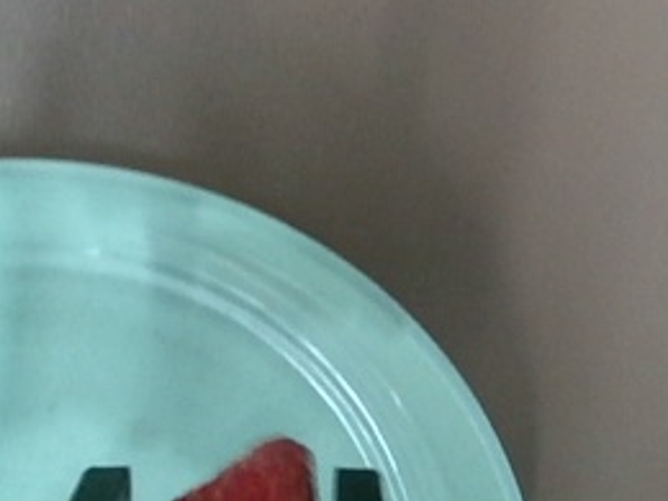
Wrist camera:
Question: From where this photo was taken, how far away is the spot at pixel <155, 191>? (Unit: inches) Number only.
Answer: 6.9

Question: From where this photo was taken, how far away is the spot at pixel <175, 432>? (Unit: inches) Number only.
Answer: 7.8

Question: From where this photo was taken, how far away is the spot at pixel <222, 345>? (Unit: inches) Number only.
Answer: 7.7

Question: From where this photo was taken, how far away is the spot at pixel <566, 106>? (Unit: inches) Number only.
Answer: 8.4

